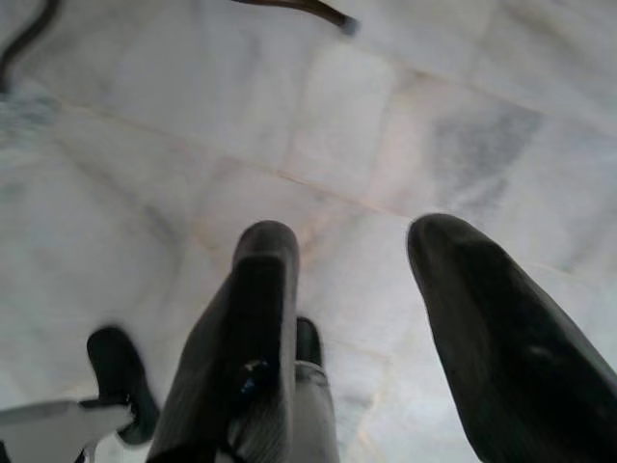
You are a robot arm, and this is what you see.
Input: How far is the point at (x=388, y=340) away from the point at (x=485, y=26) in meters?
Output: 0.580 m
Input: What depth would a depth sensor at the camera report for the point at (x=144, y=402) in meters?
Output: 0.614 m
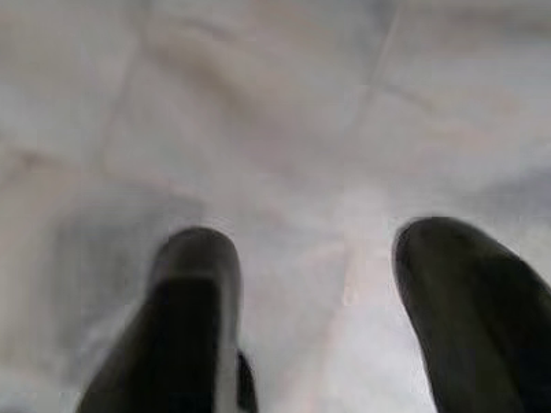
Input: How far is the point at (x=19, y=183) away from the point at (x=10, y=184) in meters?
Output: 0.012 m
Input: What depth would a depth sensor at the camera report for the point at (x=19, y=183) in meters?
Output: 0.665 m
